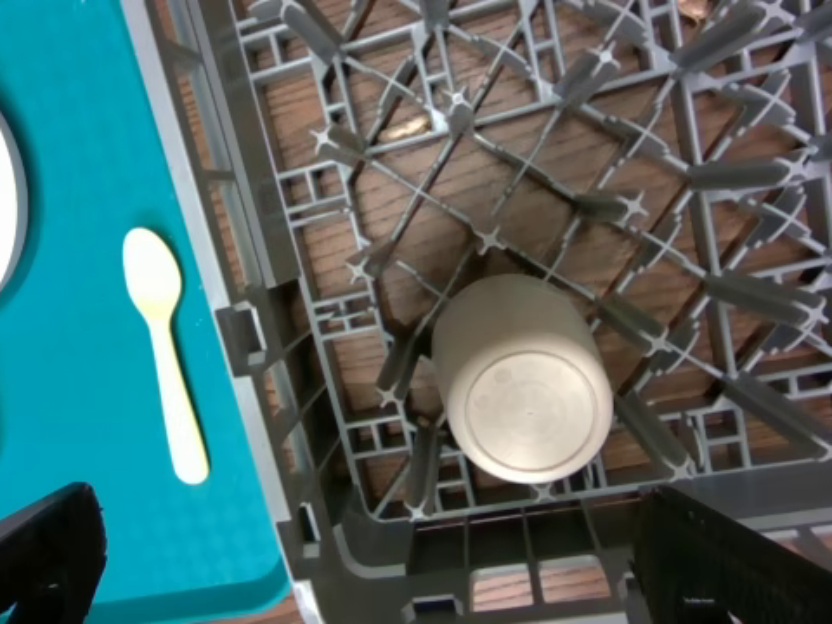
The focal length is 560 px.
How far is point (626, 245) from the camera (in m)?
0.287
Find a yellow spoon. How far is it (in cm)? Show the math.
Location: (155, 283)
Opposite edges: (145, 229), (187, 482)
Apparent size = sqrt((187 - 145)^2 + (482 - 229)^2) = 256 px
Actual size: about 15.8 cm
Depth = focal length * actual size / apparent size = 560 * 15.8 / 256 = 34.6 cm
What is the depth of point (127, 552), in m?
0.380
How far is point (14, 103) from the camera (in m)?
0.331
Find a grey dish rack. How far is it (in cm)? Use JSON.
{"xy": [390, 552], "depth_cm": 29.6}
